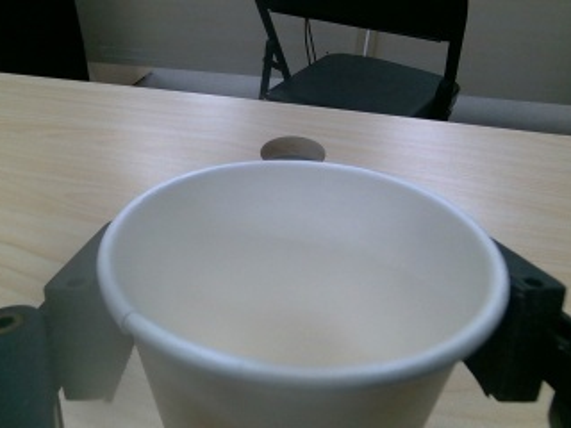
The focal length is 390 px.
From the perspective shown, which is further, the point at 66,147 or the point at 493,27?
the point at 493,27

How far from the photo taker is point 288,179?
0.106 m

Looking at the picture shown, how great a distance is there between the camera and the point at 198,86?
1509mm

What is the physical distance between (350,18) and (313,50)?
0.596 m

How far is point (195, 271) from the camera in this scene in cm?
9.6

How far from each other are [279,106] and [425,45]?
1105mm

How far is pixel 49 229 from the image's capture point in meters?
0.225

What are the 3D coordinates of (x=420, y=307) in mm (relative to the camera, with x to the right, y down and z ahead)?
(30, 21, 90)

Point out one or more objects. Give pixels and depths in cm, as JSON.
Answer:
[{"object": "empty cup", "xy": [302, 275], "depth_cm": 11.0}]

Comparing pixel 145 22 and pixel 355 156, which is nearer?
pixel 355 156

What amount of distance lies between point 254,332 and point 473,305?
0.189ft

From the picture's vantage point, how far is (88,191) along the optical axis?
0.832 feet

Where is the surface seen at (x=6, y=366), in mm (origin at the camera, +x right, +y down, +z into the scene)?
(-39, 21, 50)

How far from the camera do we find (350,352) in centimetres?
10.2

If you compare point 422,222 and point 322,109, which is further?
point 322,109

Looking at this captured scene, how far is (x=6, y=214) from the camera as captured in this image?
23.3 cm

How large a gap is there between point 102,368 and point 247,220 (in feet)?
0.167

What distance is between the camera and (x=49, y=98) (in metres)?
0.363
